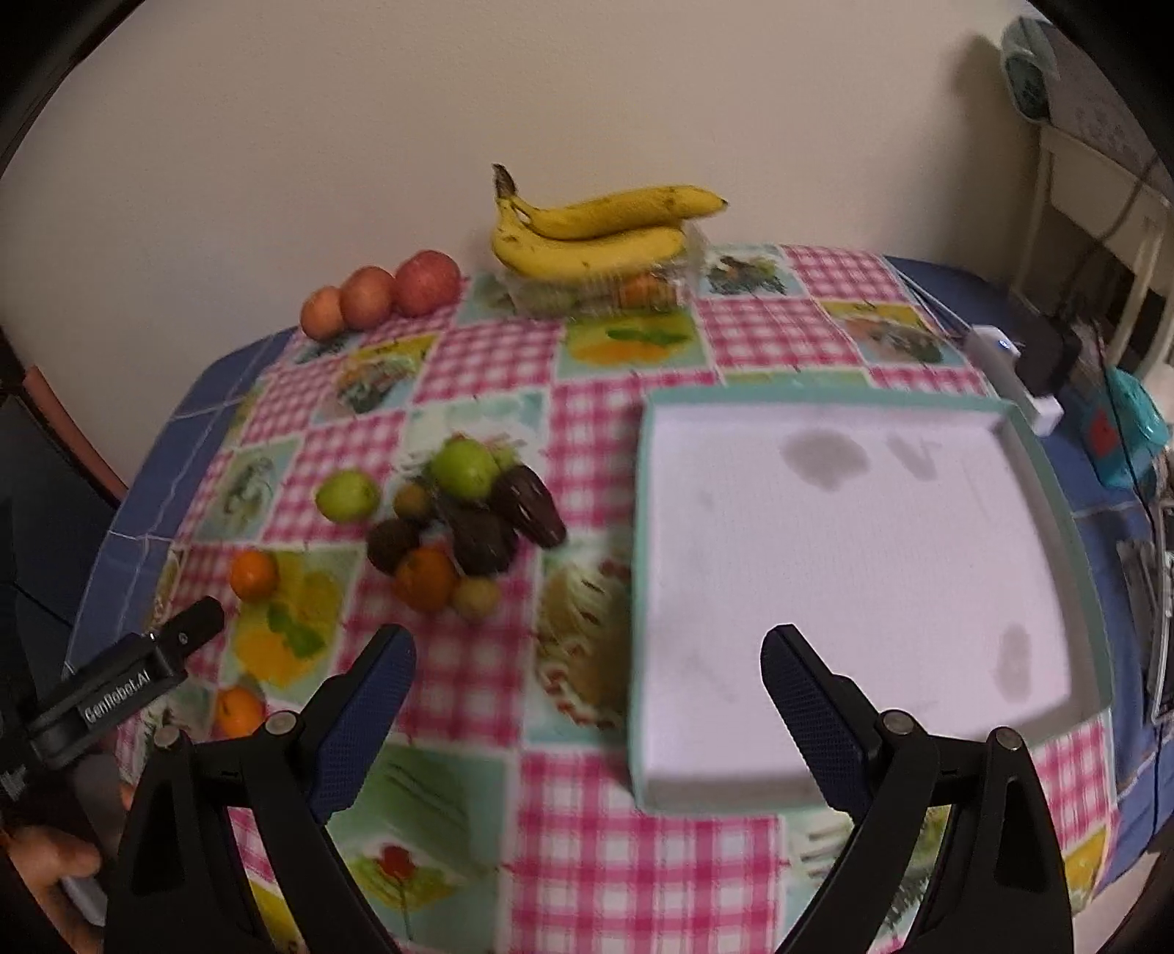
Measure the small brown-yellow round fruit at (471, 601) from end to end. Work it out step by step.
Actual span ≈ 2.7 cm
Edge pixels: (458, 615), (494, 579)
Span in the image = √((494 − 458)² + (615 − 579)²) = 51 px
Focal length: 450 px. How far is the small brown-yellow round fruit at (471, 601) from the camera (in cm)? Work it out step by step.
Depth = focal length × actual span ÷ span in the image = 450 × 2.7 ÷ 51 = 23.8 cm
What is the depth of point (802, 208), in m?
0.392
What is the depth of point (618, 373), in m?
0.323
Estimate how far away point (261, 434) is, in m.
0.388
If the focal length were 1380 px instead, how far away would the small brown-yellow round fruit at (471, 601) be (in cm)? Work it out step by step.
Depth = focal length × actual span ÷ span in the image = 1380 × 2.7 ÷ 51 = 73.1 cm
